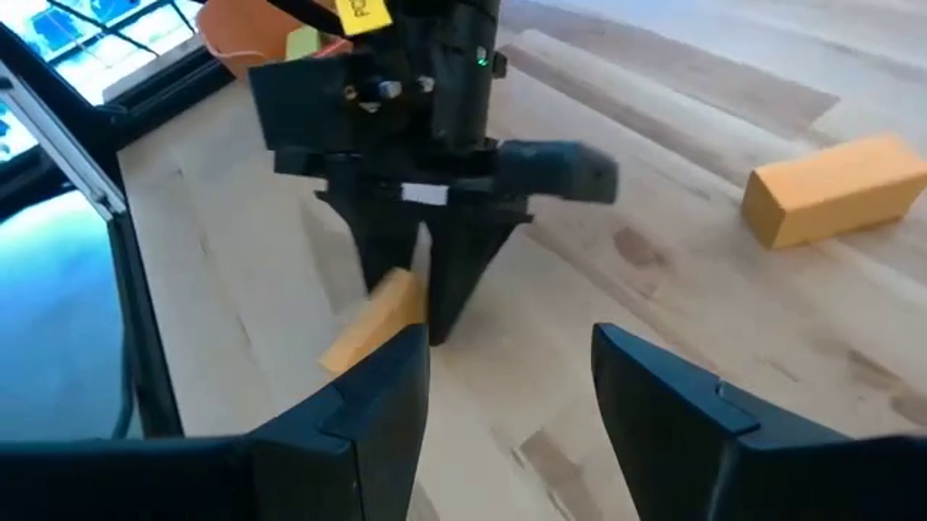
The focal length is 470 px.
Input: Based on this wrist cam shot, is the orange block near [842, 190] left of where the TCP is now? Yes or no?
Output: No
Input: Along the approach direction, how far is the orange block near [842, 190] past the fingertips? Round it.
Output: 10 cm
